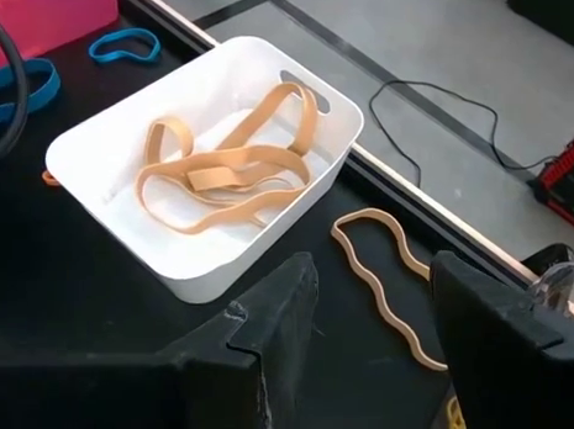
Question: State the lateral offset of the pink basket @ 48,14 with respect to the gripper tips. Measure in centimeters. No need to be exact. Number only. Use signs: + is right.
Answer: -28

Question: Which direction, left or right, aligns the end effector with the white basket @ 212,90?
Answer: left

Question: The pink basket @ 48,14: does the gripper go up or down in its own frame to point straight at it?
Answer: up

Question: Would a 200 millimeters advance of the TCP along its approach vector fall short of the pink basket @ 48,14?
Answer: Yes.

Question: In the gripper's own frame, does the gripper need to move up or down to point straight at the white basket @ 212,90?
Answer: up

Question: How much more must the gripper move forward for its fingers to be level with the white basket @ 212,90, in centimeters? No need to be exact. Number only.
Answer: 25

